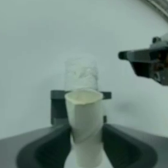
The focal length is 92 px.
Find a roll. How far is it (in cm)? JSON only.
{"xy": [80, 73], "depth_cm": 22.9}
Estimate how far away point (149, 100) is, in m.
0.440
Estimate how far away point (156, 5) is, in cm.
108.7
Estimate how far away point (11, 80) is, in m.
0.251
